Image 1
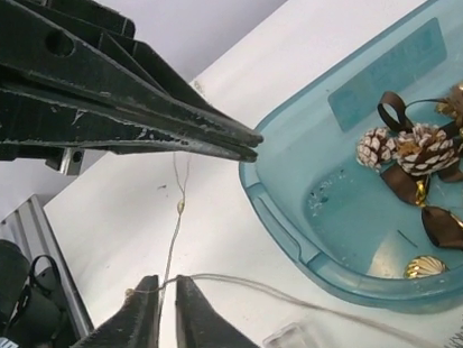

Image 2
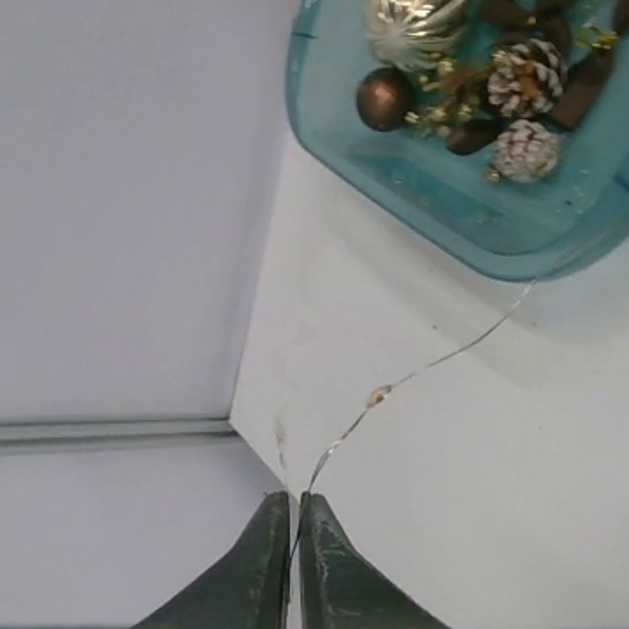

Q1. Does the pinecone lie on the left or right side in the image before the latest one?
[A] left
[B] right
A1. B

